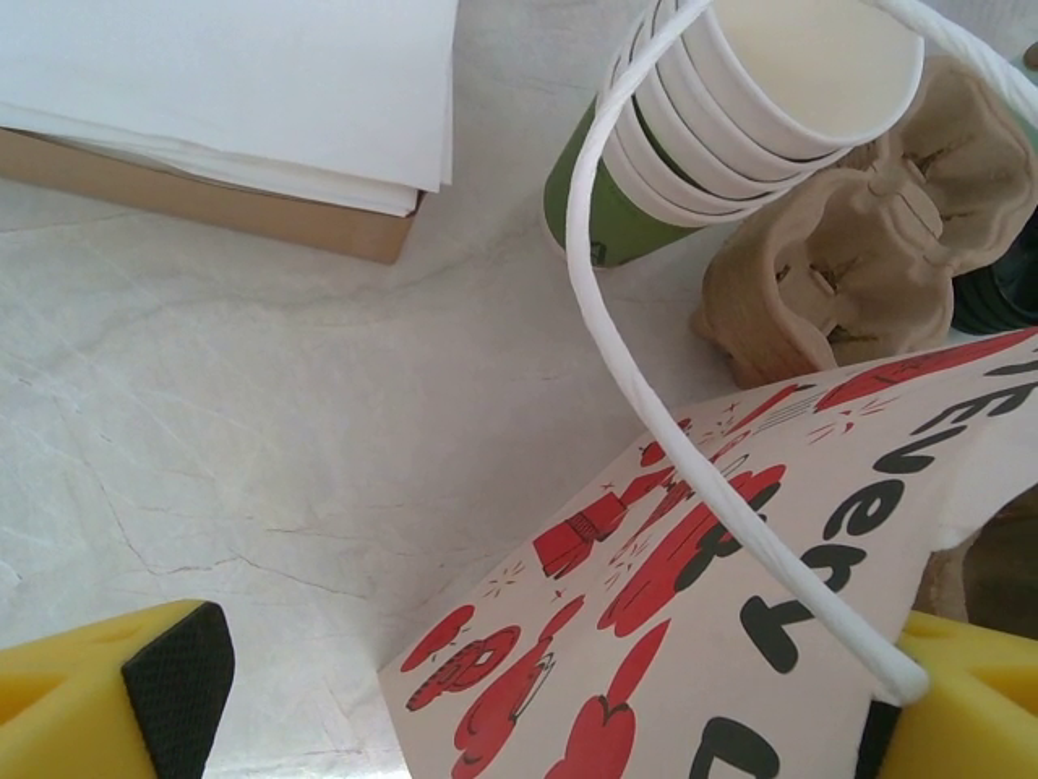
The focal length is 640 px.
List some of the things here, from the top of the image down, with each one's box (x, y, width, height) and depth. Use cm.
- white paper stack: [0, 0, 457, 216]; 25.8 cm
- green paper cup: [543, 104, 166, 164]; 28.7 cm
- brown cardboard box: [0, 130, 414, 133]; 24.8 cm

